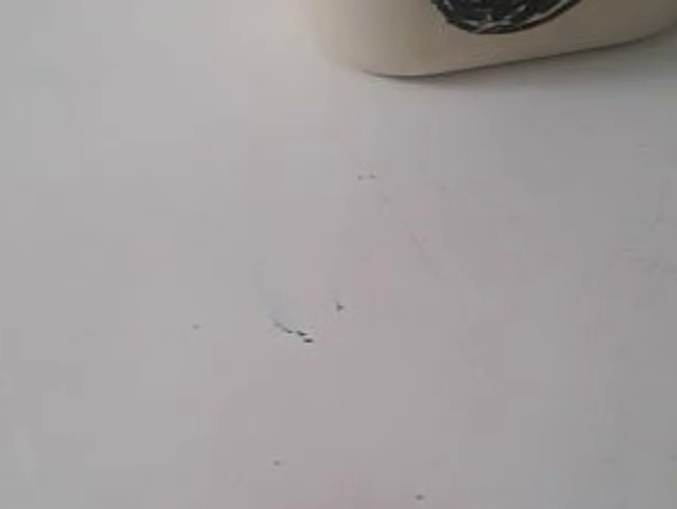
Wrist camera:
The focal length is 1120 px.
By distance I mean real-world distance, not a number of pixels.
The distance separating the spot at (1, 33) and the spot at (67, 135) is roughly 8.8 centimeters.
The distance separating the spot at (336, 485) and the spot at (370, 389) is roughly 3.3 centimeters.
The distance separating the spot at (17, 268) and the spot at (509, 176) is roughly 15.9 centimeters.
